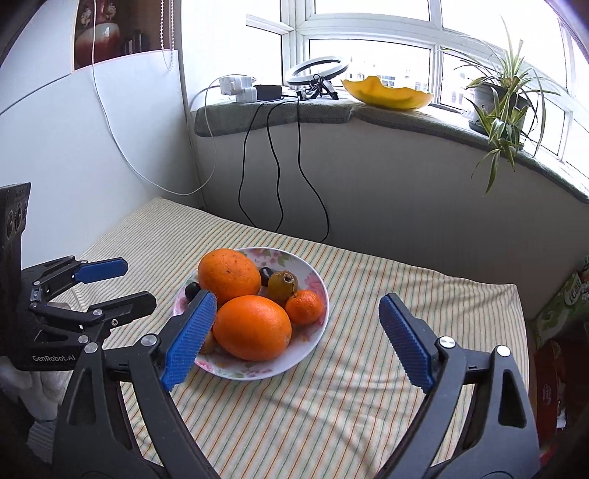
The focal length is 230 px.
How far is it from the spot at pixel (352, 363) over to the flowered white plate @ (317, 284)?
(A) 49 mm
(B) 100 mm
(B)
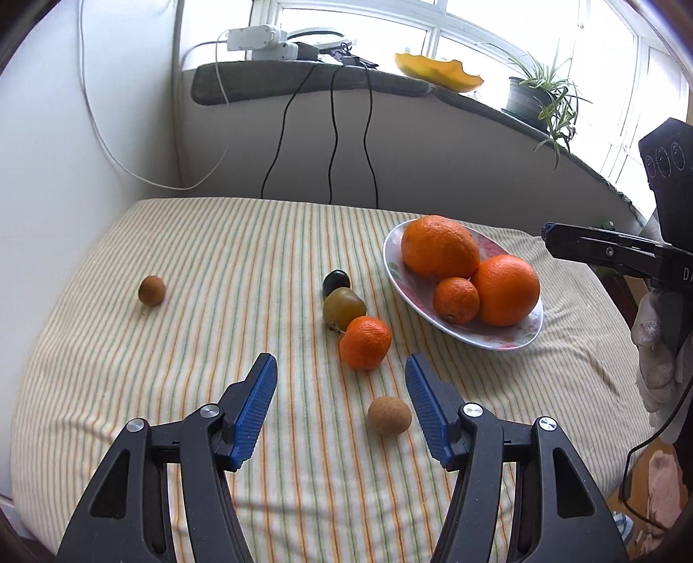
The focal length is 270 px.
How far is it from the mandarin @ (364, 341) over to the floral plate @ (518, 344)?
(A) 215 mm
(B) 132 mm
(B)
